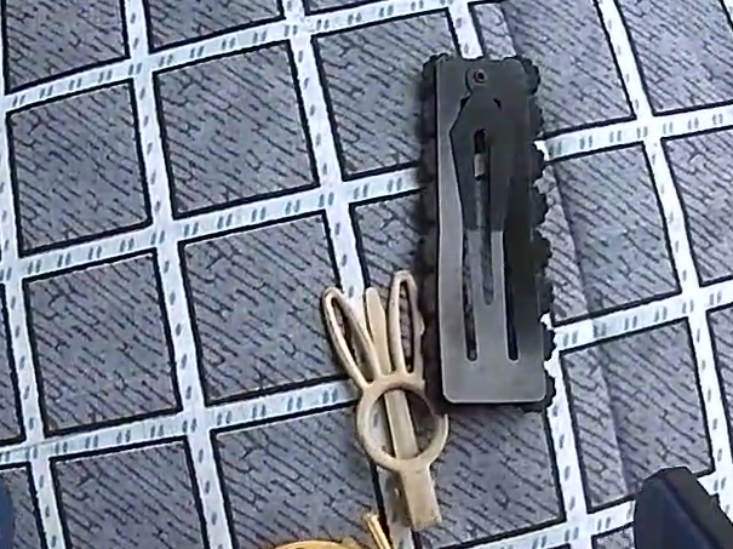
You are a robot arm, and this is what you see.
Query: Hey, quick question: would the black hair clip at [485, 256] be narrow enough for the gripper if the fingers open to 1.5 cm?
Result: nope
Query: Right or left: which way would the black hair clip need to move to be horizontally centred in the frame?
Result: left
